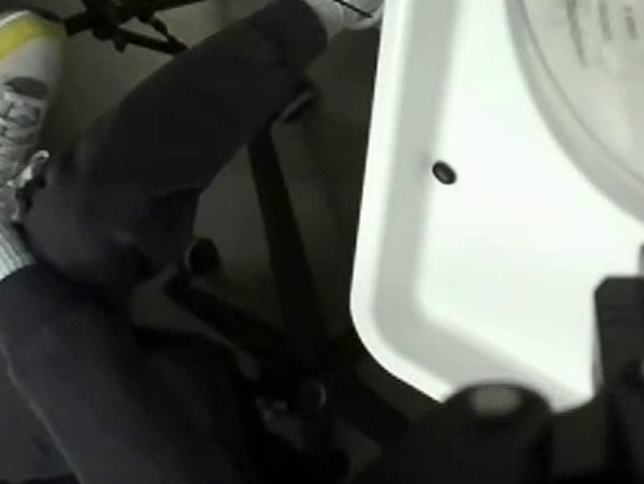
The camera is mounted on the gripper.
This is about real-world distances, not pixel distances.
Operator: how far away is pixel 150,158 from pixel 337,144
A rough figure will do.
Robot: approx. 21 inches
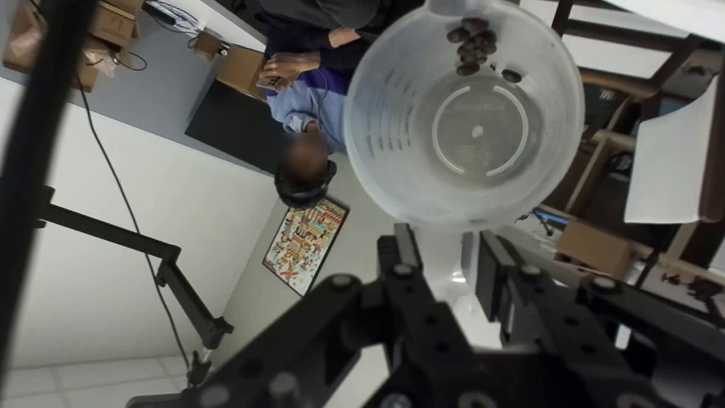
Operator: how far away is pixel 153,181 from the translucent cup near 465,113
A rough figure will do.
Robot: approx. 91 inches
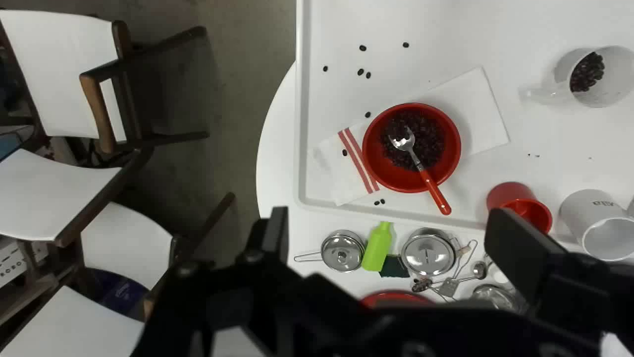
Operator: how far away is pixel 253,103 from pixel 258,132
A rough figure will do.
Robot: approx. 5 inches
